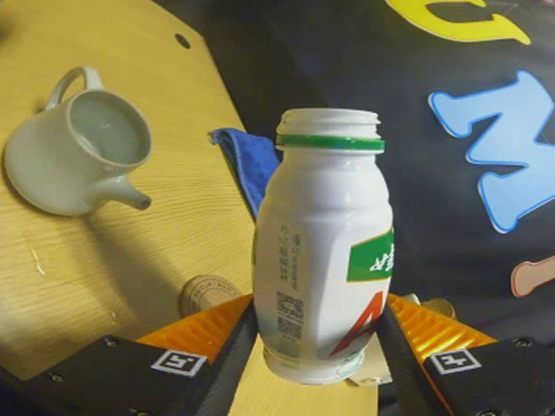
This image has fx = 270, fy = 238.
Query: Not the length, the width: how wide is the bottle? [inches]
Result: 2 in
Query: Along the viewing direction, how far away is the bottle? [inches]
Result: 4 in
